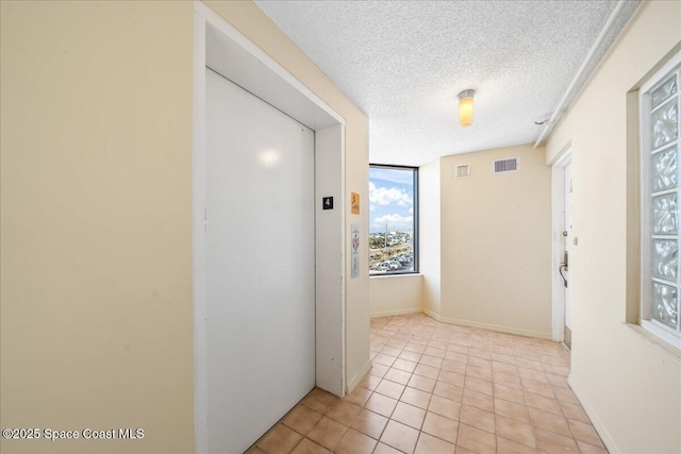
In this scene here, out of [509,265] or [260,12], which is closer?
[260,12]

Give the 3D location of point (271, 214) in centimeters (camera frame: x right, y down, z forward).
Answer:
(-47, -9, 170)

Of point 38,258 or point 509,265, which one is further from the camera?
point 509,265

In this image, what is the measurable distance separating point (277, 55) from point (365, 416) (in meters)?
2.36

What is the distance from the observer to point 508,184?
3.21m

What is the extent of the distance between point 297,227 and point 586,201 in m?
2.12

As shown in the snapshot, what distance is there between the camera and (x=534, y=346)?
2.83 metres

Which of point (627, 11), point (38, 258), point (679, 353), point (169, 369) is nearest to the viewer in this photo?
point (38, 258)

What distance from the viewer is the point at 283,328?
1782 millimetres

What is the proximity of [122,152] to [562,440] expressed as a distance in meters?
2.68

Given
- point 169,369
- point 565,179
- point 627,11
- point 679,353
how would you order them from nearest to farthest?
point 169,369, point 679,353, point 627,11, point 565,179

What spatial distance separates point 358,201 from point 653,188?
5.63 ft

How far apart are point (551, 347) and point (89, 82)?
13.6 feet

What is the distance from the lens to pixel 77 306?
69 cm

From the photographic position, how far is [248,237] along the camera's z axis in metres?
1.53

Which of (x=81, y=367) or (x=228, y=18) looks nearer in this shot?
(x=81, y=367)

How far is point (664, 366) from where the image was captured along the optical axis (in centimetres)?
107

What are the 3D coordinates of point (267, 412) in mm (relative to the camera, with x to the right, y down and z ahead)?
(-478, 1213, 1624)

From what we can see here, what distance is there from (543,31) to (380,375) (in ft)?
8.82

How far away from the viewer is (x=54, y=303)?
2.15 ft

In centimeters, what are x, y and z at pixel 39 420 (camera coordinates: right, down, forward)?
(-77, 50, 64)

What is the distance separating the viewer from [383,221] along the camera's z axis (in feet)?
12.9

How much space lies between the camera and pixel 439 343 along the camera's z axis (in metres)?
2.89
